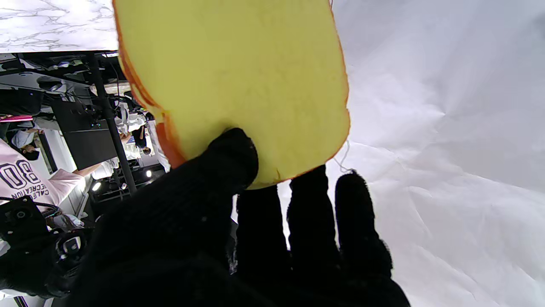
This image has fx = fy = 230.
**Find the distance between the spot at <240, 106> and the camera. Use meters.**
about 0.107 m

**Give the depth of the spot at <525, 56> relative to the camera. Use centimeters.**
about 44.6 cm

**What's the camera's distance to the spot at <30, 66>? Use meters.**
about 0.988 m

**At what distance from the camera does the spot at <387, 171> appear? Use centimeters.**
about 70.8 cm

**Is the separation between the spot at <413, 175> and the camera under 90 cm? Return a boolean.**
true

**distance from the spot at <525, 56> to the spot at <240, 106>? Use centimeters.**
about 64.7 cm

